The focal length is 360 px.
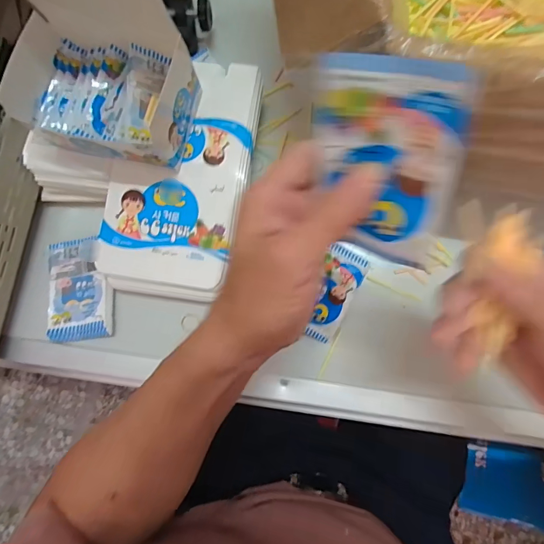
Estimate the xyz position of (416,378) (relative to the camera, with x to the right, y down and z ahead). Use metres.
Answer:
(0.163, 0.116, 0.420)

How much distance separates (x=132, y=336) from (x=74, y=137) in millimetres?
221

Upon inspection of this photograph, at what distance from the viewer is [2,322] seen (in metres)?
0.408

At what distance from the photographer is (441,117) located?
144 mm

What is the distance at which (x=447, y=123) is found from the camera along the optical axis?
14.4cm

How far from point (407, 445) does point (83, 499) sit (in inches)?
16.09

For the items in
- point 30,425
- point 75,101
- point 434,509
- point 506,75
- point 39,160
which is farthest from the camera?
point 30,425

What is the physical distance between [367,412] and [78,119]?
42.9 cm

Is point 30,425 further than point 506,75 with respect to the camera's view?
Yes

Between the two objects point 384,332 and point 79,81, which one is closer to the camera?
point 79,81

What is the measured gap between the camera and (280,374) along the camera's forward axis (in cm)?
41.1

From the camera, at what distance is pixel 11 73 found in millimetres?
315

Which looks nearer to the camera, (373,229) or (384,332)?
(373,229)

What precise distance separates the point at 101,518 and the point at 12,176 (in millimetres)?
328

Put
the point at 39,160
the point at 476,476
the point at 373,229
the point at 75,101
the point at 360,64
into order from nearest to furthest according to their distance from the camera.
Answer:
the point at 360,64 → the point at 373,229 → the point at 75,101 → the point at 39,160 → the point at 476,476

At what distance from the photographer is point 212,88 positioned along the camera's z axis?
0.395 meters

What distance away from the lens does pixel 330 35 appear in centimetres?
24.9

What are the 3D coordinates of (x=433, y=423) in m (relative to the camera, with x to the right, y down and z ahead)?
(0.175, 0.160, 0.410)

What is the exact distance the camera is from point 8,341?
0.425 meters

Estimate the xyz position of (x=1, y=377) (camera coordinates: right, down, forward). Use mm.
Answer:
(-700, 265, 1006)

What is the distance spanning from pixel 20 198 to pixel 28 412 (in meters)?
0.846

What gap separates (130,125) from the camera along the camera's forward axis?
33.1 centimetres

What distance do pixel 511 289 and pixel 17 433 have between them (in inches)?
47.22
